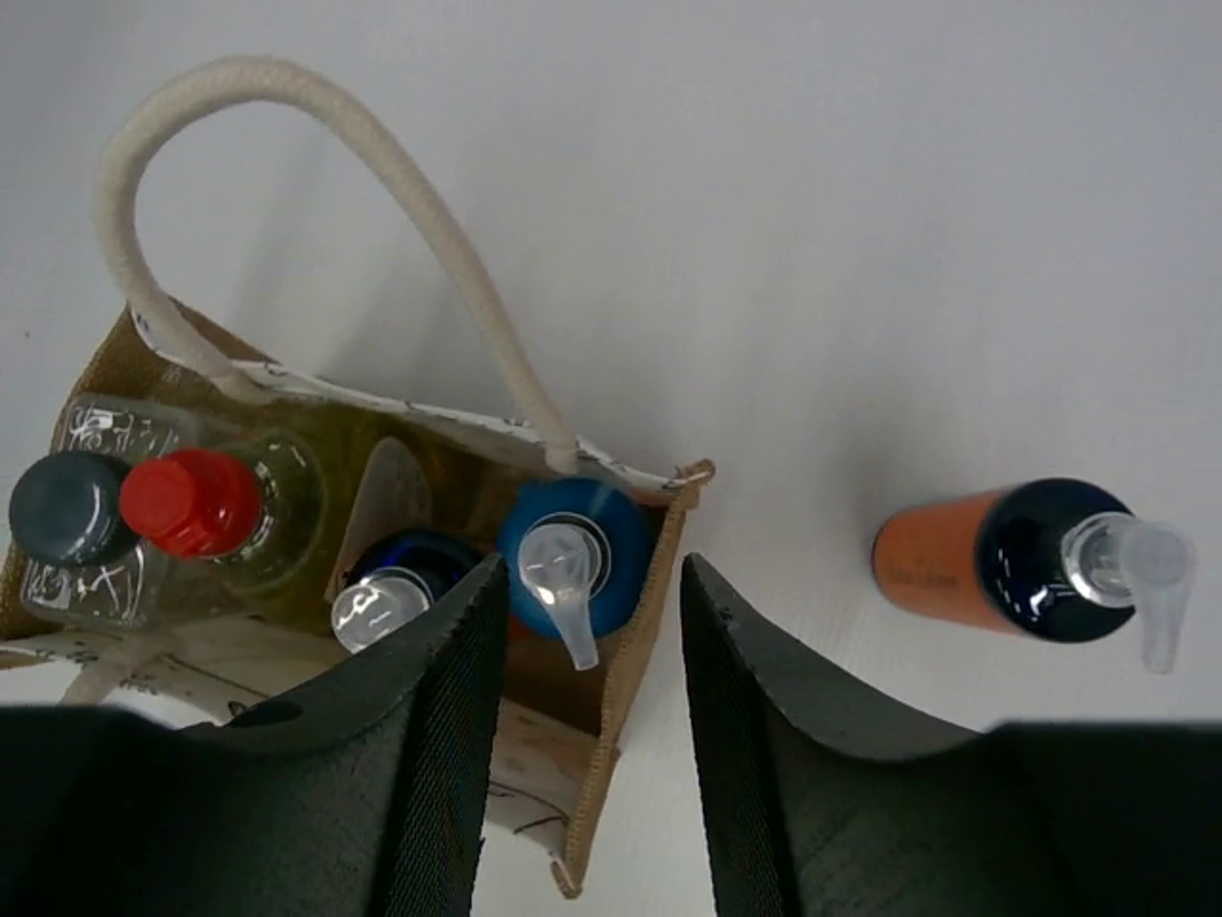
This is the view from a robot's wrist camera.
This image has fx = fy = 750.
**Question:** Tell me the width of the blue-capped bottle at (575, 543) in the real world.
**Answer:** About 52 mm

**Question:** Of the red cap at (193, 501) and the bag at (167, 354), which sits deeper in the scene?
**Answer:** The bag

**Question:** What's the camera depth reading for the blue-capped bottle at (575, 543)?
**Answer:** About 209 mm

